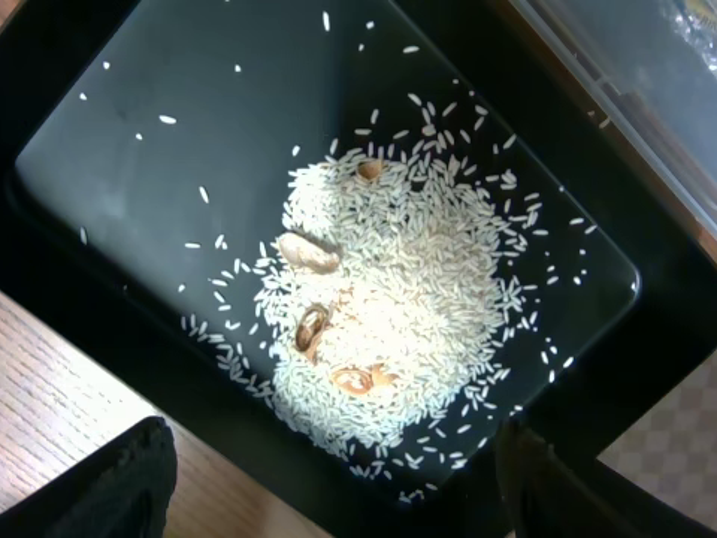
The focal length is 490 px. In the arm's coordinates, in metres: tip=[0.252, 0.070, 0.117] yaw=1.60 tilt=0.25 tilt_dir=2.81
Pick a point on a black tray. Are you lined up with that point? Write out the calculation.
Black tray: at (18, 181)
Spot straight below the gripper: (305, 285)
Gap right in the picture ≈ -0.119 m
Gap up in the picture ≈ 0.044 m
Picture right, in the arm's axes = (cos(yaw), sin(yaw)) = (cos(1.60), sin(1.60)) = (-0.029, 1.000)
Picture up, in the arm's axes = (-sin(yaw), cos(yaw)) = (-1.000, -0.029)
Move = gap right × picture right + gap up × picture up = -0.119 × (-0.029, 1.000) + 0.044 × (-1.000, -0.029) = (-0.041, -0.120) m
Goal = tip + move = (0.252, 0.070) + (-0.041, -0.120) = (0.211, -0.050) m
Length of the move = √((-0.041)² + (-0.120)²) = 0.127 m
Lined up (within 0.02 m)? 0.127 ≥ 0.02, so no
